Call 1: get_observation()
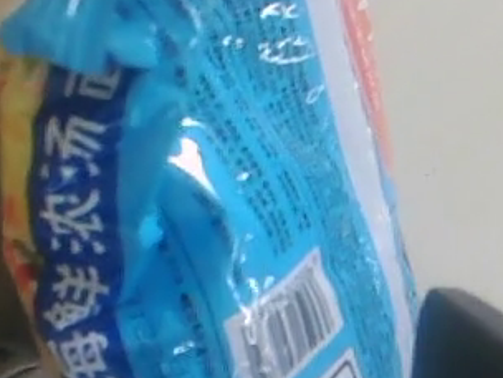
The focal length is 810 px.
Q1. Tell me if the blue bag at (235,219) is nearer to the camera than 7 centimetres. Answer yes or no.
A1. no

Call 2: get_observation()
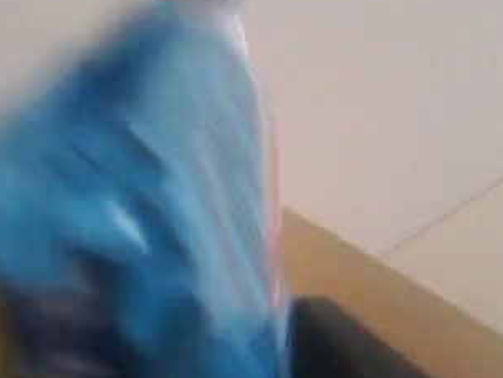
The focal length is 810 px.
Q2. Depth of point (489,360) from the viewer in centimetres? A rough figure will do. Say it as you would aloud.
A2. twenty-six centimetres

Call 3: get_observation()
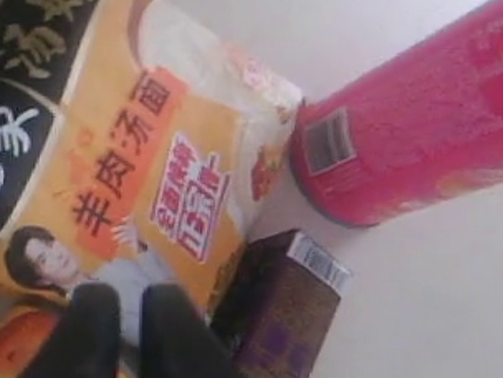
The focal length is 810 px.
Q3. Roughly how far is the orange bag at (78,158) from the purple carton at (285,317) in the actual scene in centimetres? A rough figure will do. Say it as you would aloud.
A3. ten centimetres

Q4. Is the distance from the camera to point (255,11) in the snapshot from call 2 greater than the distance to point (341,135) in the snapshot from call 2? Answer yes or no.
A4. no

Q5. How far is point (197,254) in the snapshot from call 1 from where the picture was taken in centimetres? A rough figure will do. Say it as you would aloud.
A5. fourteen centimetres

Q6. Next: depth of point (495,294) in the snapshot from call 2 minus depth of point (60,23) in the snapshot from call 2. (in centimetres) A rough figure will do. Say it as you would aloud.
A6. nineteen centimetres

